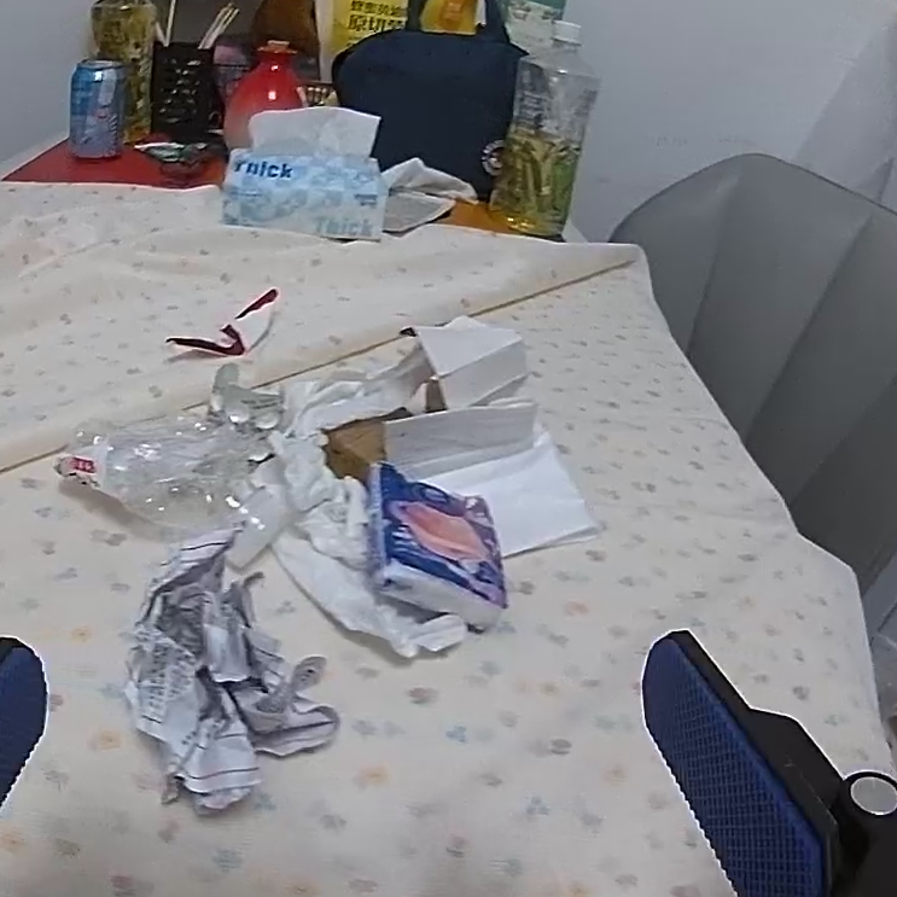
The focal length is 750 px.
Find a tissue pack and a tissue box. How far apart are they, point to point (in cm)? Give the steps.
Tissue pack: pixel (437, 552), depth ≈ 27.9 cm
Tissue box: pixel (337, 197), depth ≈ 59.5 cm
Difference across the image ≈ 24.4 cm
Depth difference = 59.5 - 27.9 = 31.6 cm
Distance = √(difference across the image² + depth difference²) = √(24.4² + 31.6²) = 39.9 cm
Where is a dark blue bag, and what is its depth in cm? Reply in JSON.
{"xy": [437, 88], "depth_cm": 74.7}
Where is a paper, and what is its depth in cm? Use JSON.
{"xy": [209, 682], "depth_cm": 20.5}
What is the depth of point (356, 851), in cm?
20.2
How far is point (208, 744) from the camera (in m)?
0.194
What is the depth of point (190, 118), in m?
0.922
